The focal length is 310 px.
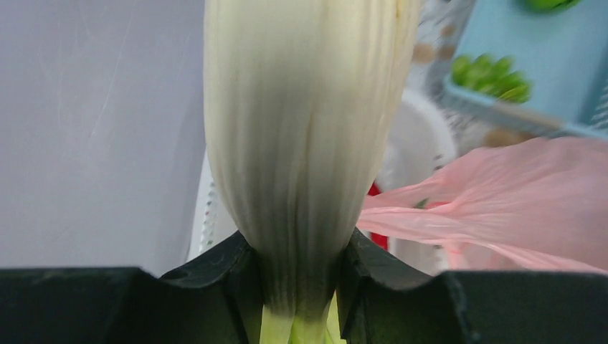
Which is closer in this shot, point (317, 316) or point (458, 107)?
point (317, 316)

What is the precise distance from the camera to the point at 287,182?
7.9 cm

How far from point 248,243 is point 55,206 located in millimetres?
343

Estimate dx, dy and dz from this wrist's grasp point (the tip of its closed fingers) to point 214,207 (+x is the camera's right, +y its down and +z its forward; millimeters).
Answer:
(-111, 21, 232)

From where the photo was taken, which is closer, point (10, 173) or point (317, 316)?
point (317, 316)

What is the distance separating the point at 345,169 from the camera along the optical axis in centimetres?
8.0

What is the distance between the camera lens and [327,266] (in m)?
0.096

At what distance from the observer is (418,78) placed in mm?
491

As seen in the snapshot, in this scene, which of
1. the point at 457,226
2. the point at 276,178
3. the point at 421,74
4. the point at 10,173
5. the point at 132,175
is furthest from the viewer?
the point at 421,74

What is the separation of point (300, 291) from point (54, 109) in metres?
0.339

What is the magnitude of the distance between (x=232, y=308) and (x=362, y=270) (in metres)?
0.032

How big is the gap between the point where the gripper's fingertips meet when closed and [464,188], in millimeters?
205

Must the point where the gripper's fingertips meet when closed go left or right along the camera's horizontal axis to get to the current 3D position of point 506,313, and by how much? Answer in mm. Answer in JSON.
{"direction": "right", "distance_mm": 22}

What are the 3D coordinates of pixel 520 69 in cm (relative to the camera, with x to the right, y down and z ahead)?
(32.2, -15.8, 45.7)

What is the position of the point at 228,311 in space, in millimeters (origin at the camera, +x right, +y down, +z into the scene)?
(-15, 26, 59)

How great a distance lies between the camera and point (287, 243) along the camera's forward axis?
90 mm

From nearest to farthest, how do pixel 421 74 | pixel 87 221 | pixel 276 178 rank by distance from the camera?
pixel 276 178, pixel 87 221, pixel 421 74

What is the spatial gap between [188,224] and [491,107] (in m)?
0.516

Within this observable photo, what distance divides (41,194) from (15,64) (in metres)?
0.126

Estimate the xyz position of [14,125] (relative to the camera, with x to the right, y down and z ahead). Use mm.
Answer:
(-263, -45, 276)

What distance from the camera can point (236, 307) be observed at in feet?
0.219

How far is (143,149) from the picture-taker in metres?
0.429

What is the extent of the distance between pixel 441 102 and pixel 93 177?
48.8 centimetres

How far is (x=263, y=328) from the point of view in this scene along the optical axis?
109 mm

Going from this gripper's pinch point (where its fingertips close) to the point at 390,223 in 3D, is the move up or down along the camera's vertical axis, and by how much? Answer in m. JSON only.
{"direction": "down", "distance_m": 0.025}

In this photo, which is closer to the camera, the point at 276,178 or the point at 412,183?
the point at 276,178

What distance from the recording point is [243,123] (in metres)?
0.074
